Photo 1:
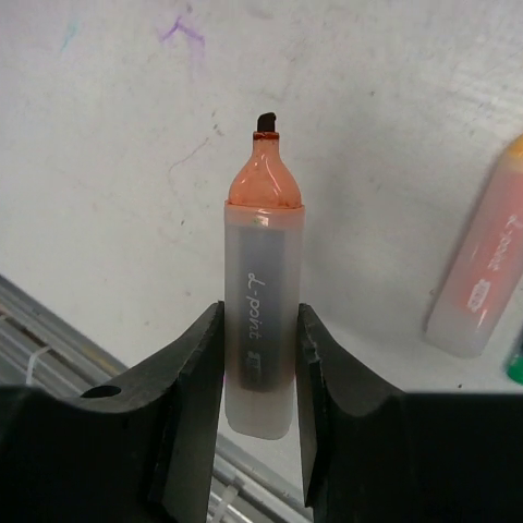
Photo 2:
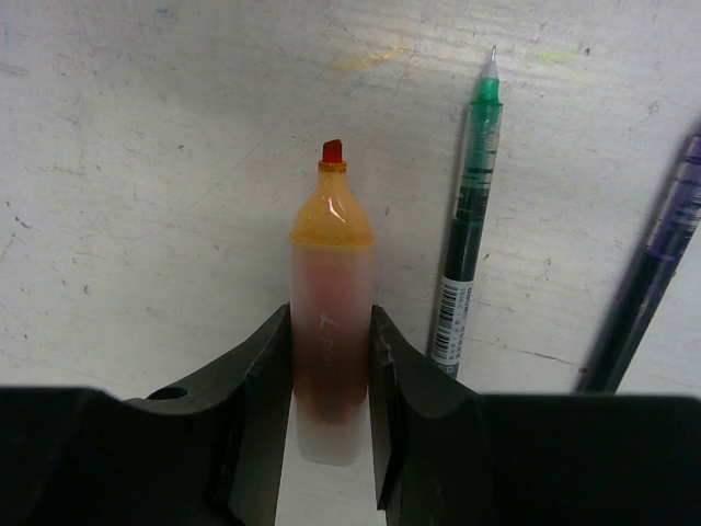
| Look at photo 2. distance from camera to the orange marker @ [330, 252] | 11.8 centimeters |
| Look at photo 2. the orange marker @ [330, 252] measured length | 10.3 centimeters |
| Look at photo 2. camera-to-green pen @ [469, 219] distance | 12.5 centimeters |
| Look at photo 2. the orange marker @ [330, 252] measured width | 2.4 centimeters |
